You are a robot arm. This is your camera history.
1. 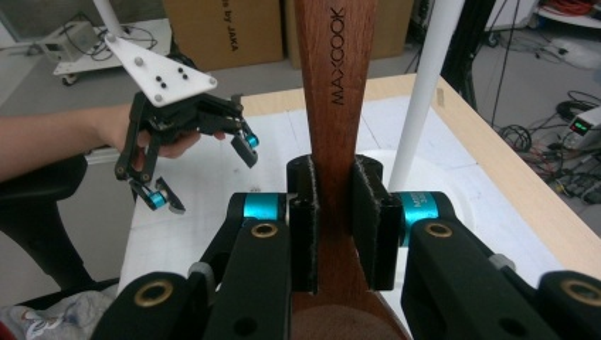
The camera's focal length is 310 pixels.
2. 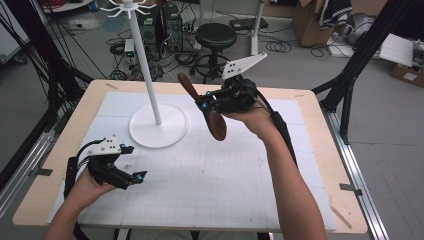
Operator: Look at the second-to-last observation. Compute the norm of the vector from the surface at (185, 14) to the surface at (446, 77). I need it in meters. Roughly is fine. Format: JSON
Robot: {"answer_m": 1.4}
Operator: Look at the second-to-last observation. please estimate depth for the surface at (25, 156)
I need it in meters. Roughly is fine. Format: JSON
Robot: {"answer_m": 0.4}
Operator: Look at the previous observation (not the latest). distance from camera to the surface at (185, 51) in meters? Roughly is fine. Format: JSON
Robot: {"answer_m": 1.8}
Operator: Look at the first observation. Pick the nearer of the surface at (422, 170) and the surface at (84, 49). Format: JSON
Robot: {"answer": "surface at (422, 170)"}
